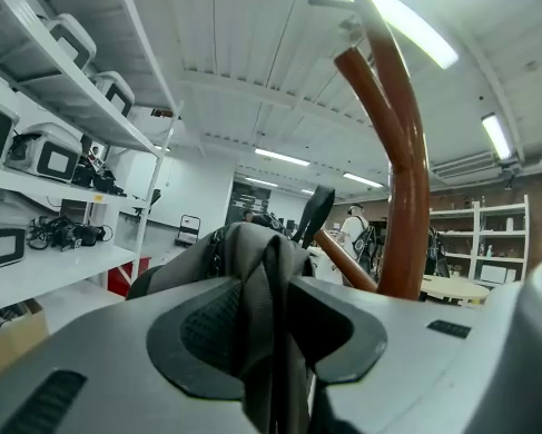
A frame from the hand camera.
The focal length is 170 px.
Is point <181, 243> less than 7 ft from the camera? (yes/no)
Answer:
No.
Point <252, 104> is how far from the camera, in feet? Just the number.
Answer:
7.4
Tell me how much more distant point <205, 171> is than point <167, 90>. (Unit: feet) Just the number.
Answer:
11.3
